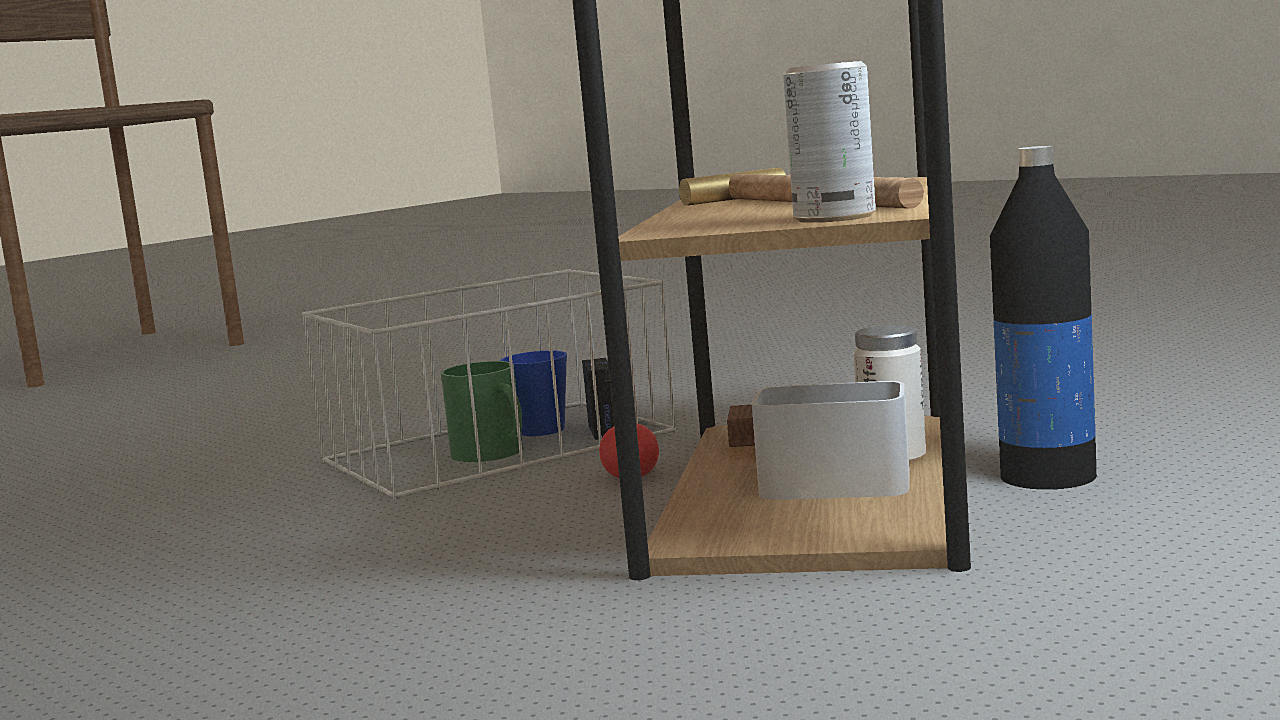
Q1. From this vantage point, how far off is the spot at pixel (95, 32)?
(A) 5.0 ft
(B) 29.7 ft
(C) 16.5 ft
(D) 9.1 ft
A1. D

Q2. How far does the camera sit from the bottle @ (1043, 332)?
(A) 2.4 ft
(B) 4.1 ft
A2. B

Q3. What's the depth of the spot at pixel (650, 195) in this frame?
(A) 39.4 ft
(B) 18.4 ft
A3. B

Q4. Which object has the greater depth, the hammer @ (780, 188) or the can @ (829, 142)?
(A) the can
(B) the hammer
A4. B

Q5. Depth of the bin @ (831, 440) from the viewer?
(A) 4.1 ft
(B) 1.9 ft
A5. A

Q6. What's the spatial distance between the hammer @ (780, 188) and the bottle @ (1043, 332)?
(A) 0.9 ft
(B) 0.4 ft
A6. A

Q7. Please report how much more distance separates the camera from the spot at pixel (653, 202) than from the spot at pixel (1071, 451).
(A) 23.9 ft
(B) 13.0 ft
A7. B

Q8. Say the depth of the spot at pixel (773, 439).
(A) 4.1 ft
(B) 0.9 ft
(C) 2.5 ft
(D) 1.5 ft
A8. A

